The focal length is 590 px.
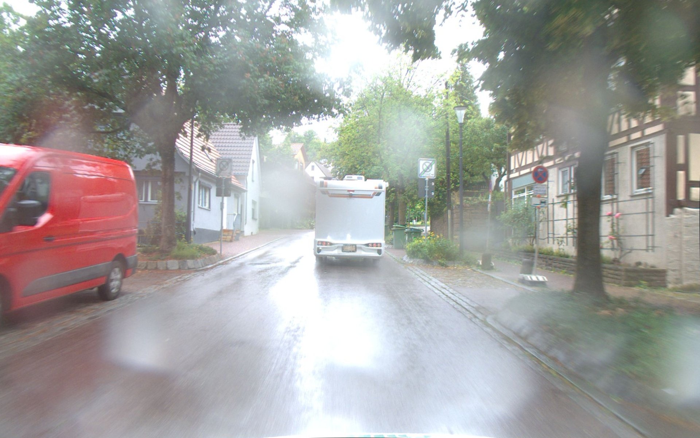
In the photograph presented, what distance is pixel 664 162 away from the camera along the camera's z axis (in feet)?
46.3

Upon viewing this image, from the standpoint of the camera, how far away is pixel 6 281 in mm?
7466

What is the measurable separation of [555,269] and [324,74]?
8.71 meters

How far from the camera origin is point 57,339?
7.39m

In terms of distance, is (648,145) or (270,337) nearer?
(270,337)

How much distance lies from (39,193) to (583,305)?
743 centimetres

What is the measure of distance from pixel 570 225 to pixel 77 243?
47.3 feet

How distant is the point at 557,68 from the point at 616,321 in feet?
18.5

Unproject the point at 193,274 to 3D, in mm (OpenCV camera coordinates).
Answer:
(-4229, 1459, 15321)

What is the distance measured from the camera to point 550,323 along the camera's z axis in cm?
738

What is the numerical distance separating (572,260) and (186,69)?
1132 centimetres

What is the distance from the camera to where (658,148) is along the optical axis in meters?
14.4

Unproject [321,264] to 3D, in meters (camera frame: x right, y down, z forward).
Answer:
(-1.07, 1.46, 18.31)

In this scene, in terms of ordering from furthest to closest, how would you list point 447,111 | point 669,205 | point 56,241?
point 447,111, point 669,205, point 56,241

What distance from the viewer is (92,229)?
9.52 meters

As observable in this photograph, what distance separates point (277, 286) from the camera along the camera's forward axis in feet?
41.7

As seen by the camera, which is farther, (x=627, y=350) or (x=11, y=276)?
(x=11, y=276)

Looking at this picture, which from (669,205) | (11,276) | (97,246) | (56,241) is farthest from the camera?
(669,205)

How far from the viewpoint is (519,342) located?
7338 millimetres

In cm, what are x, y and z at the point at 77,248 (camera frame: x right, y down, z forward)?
(-430, 48, 910)

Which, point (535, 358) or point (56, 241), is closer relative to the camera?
point (535, 358)

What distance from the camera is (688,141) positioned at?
1404cm

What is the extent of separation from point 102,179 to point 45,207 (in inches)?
76.3
